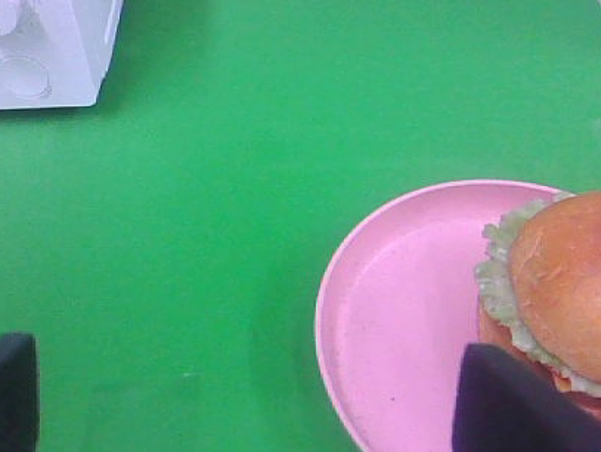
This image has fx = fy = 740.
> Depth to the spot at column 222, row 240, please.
about 44.0 cm
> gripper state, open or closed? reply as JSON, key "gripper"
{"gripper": "open"}
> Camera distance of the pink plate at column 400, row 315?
about 39.5 cm
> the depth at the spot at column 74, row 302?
about 41.1 cm
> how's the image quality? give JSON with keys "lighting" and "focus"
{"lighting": "bright", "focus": "slightly soft"}
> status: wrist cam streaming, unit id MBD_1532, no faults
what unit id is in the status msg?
The unit id is MBD_1532.
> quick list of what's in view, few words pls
burger, pink plate, part of a white object, green surface, dark gripper fingers
